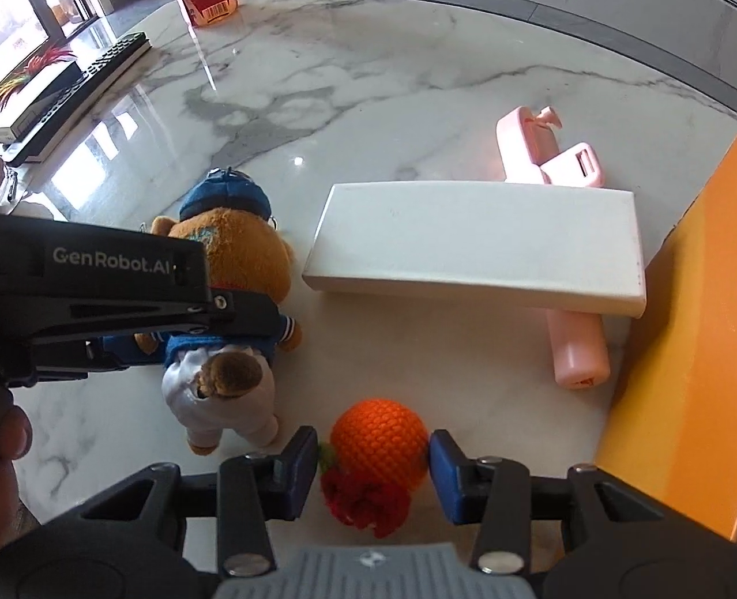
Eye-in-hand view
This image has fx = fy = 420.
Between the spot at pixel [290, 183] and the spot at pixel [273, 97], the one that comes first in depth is the spot at pixel [290, 183].
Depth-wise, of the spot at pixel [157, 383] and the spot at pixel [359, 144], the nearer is the spot at pixel [157, 383].
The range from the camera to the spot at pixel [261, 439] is 18.4 centimeters.
